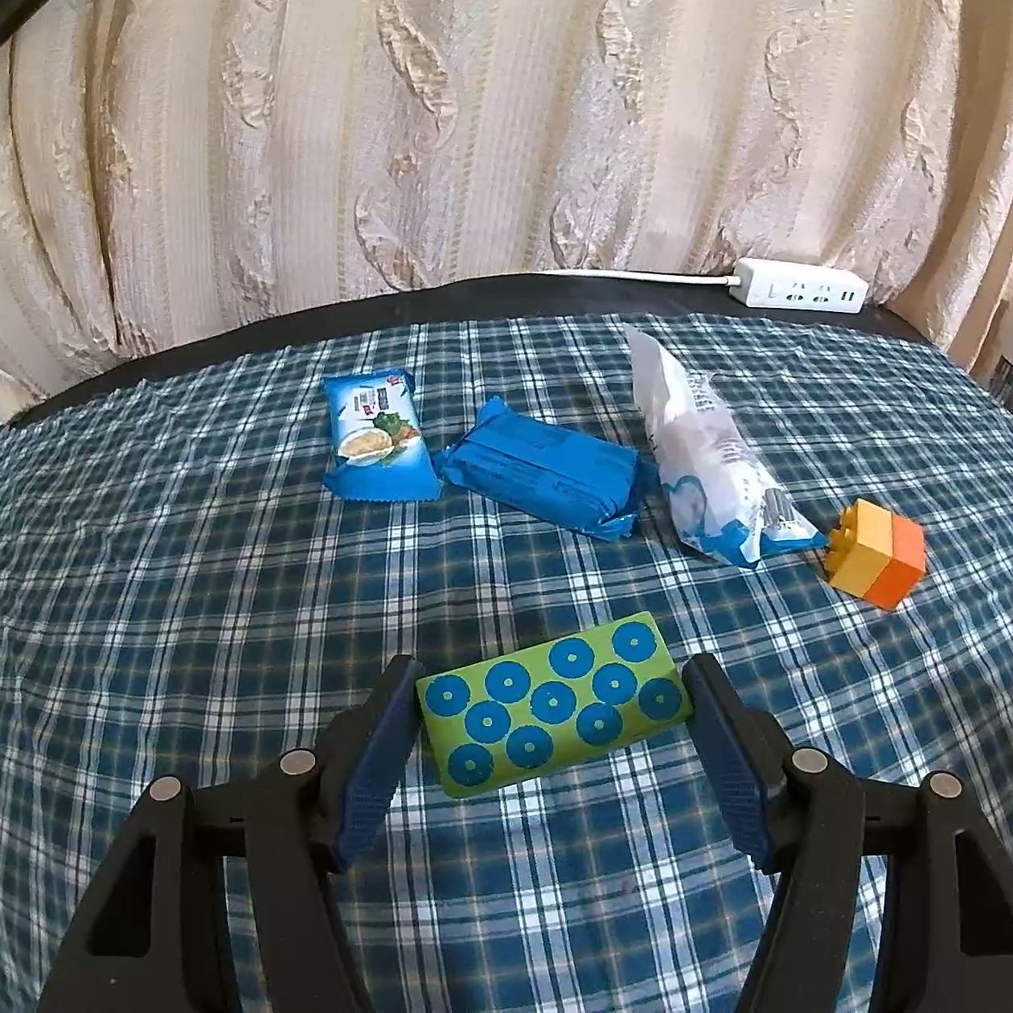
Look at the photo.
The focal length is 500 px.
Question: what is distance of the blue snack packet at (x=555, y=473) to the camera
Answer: about 21.4 centimetres

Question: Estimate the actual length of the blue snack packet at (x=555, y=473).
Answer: about 8.7 centimetres

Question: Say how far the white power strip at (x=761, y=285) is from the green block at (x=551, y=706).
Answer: about 46.1 centimetres

